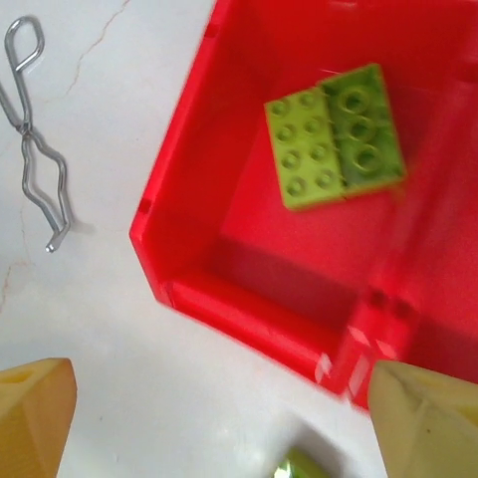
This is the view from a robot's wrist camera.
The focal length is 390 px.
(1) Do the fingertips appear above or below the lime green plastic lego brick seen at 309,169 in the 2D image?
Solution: In the 2D image, the fingertips are below the lime green plastic lego brick seen at 309,169.
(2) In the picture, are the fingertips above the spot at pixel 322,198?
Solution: No.
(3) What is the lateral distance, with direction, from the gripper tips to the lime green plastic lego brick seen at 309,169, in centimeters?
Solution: Just about 4.8 centimeters to the right.
